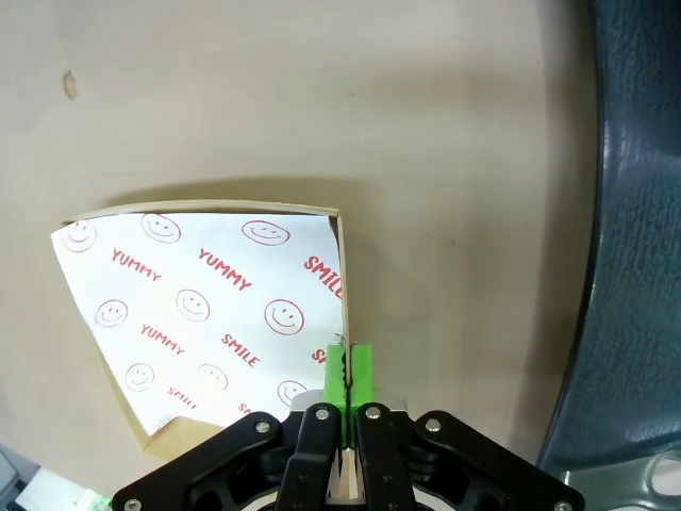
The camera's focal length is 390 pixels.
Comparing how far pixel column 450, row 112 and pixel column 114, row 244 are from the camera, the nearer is pixel column 450, row 112.
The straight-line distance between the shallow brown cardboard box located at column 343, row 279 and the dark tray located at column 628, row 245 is 4.7 inches.
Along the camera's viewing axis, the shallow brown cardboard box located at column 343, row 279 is 5.6 inches out.
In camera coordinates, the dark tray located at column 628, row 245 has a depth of 5.0 inches.
